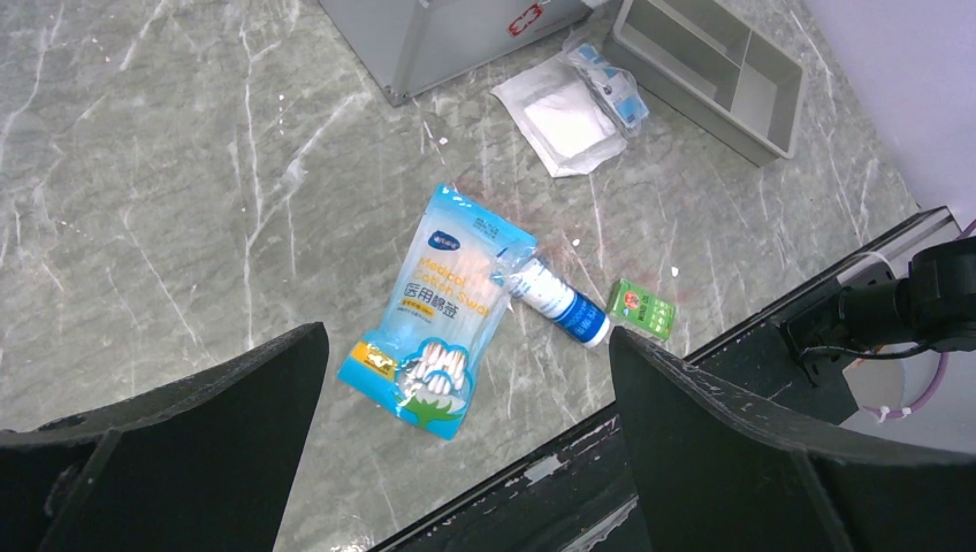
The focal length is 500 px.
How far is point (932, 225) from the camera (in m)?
0.637
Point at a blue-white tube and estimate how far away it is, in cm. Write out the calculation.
Pixel: (543, 292)
Edges: (550, 318), (572, 288)
Size in pixels = √((572 − 550)² + (318 − 288)²) = 37 px
True size ≈ 2.8 cm
Depth = focal length × true size ÷ size in pixels = 500 × 2.8 ÷ 37 = 37.8 cm
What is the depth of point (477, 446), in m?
0.360
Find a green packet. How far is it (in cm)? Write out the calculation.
Pixel: (639, 309)
Edges: (610, 295), (671, 325)
Size in pixels = √((671 − 610)² + (325 − 295)²) = 68 px
True size ≈ 5.9 cm
Depth = focal length × true size ÷ size in pixels = 500 × 5.9 ÷ 68 = 43.4 cm
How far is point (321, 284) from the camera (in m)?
0.350
